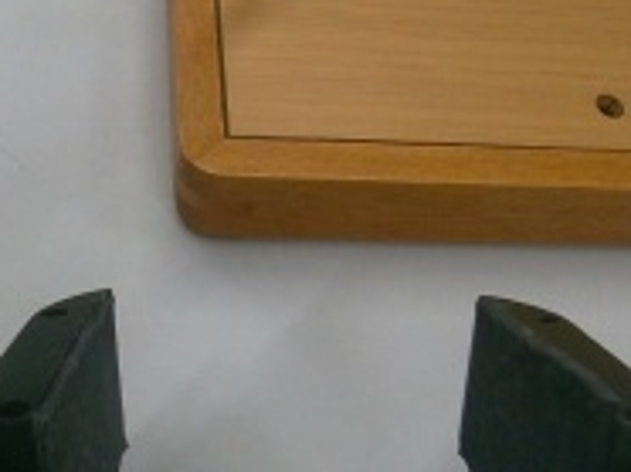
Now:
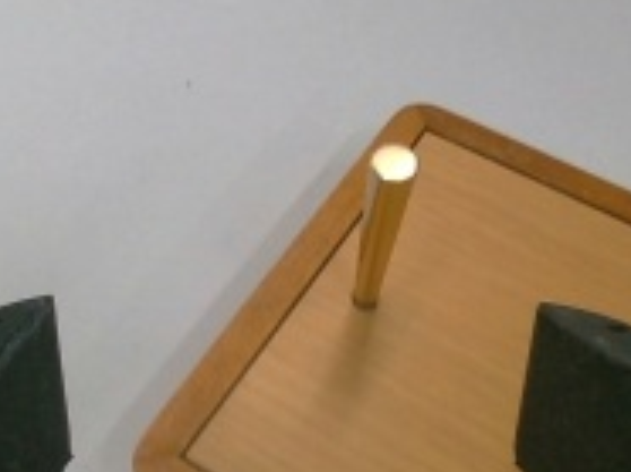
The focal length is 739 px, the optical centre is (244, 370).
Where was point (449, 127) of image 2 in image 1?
out of view
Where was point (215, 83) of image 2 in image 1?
out of view
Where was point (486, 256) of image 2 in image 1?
out of view
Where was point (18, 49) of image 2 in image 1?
out of view
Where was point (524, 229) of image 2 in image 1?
out of view
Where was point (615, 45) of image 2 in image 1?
out of view
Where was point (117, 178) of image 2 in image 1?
out of view
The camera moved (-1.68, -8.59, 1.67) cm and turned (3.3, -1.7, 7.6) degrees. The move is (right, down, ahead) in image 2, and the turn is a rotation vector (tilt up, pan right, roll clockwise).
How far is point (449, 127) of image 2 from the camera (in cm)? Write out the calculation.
In image 1: out of view, so can't triangulate
Depth by eye ≈ 17.8 cm
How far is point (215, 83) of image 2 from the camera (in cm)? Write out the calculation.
In image 1: out of view, so can't triangulate
Depth by eye ≈ 21.6 cm
